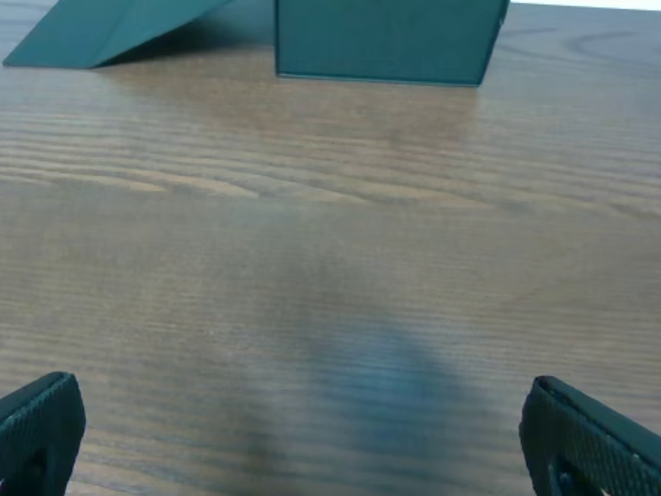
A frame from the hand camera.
Please tell me how far I should go up or down in the gripper frame to center on the box seen at [379, 21]. Answer: 54 mm up
Along the tool's pointing axis, how far past the tip is the box seen at [379, 21]? Answer: about 350 mm
lateral delta fingertips to the box seen at [379, 21] Answer: 63 mm to the right
